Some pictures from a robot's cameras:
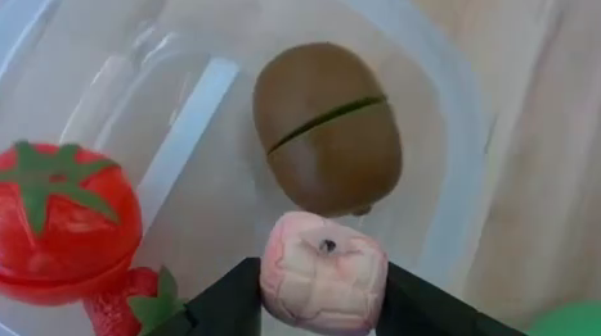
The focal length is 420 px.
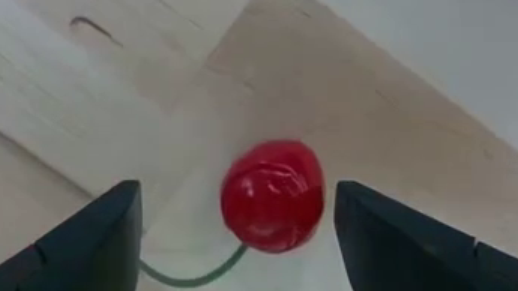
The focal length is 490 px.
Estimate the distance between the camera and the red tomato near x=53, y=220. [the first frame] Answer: About 13.7 cm.
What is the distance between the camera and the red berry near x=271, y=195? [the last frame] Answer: About 10.8 cm.
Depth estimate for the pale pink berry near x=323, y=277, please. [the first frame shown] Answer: About 8.9 cm.
